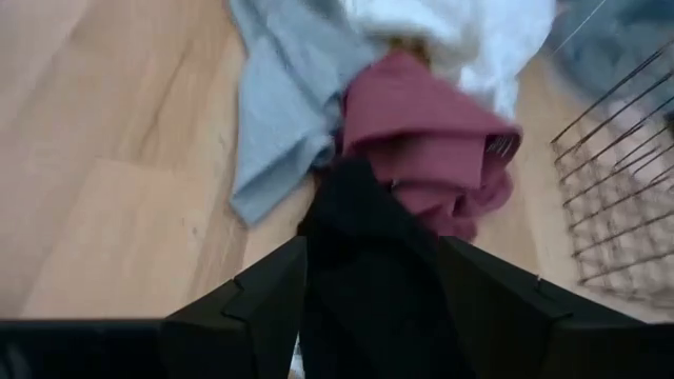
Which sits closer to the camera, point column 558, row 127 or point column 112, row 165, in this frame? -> point column 112, row 165
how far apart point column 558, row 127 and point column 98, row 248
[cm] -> 44.3 centimeters
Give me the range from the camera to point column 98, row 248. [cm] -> 17.7 centimeters
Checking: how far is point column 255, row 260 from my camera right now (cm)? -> 20.3 centimeters
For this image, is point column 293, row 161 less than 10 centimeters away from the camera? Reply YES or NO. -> NO
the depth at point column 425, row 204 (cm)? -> 22.5 centimeters
